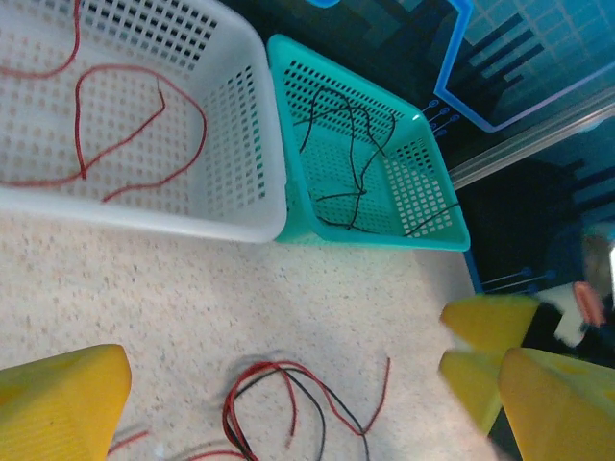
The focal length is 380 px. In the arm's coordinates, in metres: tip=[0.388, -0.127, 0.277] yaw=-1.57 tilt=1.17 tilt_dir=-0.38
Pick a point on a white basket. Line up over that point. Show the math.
White basket: at (197, 42)
Where the gripper would land: (67, 422)
Offset right in the image ≈ -0.005 m, ignoring height (the point only appears right of the landing spot because of the viewpoint)
Offset up in the image ≈ 0.364 m
Image right, in the arm's axes = (cos(yaw), sin(yaw)) = (cos(-1.57), sin(-1.57)) = (0.001, -1.000)
Image up, in the arm's axes = (-sin(yaw), cos(yaw)) = (1.000, 0.001)
Move = offset right * image right + offset up * image up = -0.005 * (0.001, -1.000) + 0.364 * (1.000, 0.001) = (0.364, 0.005) m
Goal = tip + move = (0.388, -0.127) + (0.364, 0.005) = (0.752, -0.122) m
Length of the move = sqrt(0.364^2 + 0.005^2) = 0.364 m
Lined up already (within 0.02 m)? 0.364 >= 0.02, so no
